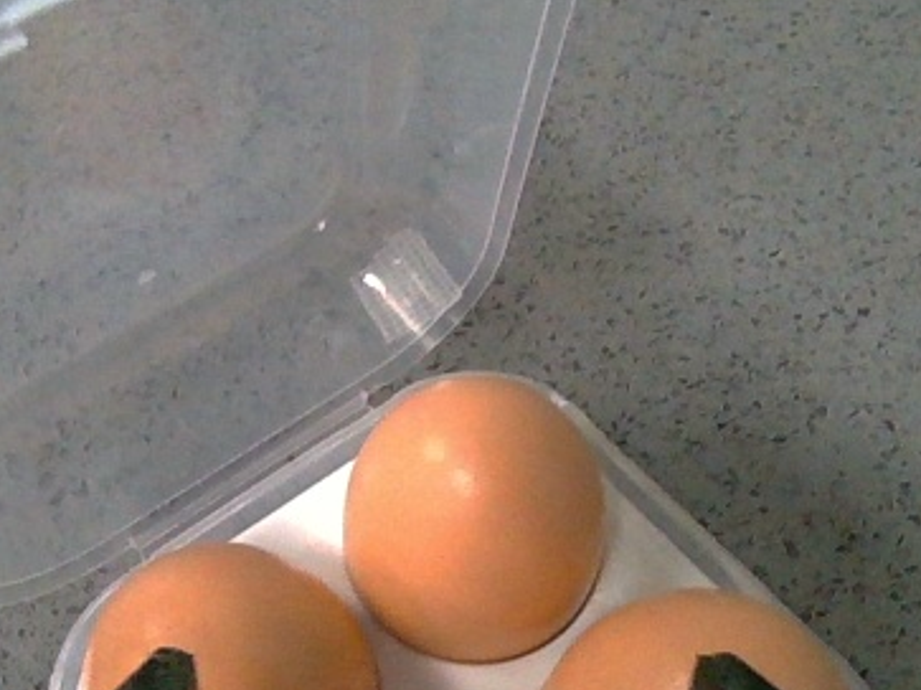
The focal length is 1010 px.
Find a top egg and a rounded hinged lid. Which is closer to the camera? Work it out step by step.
Top egg: at (475, 518), depth ≈ 14.5 cm
Rounded hinged lid: at (92, 262), depth ≈ 24.3 cm
Comparison: 14.5 < 24.3
Closer to the camera: top egg
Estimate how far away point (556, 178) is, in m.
0.26
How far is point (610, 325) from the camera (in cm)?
23.1
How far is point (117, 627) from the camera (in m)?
0.14
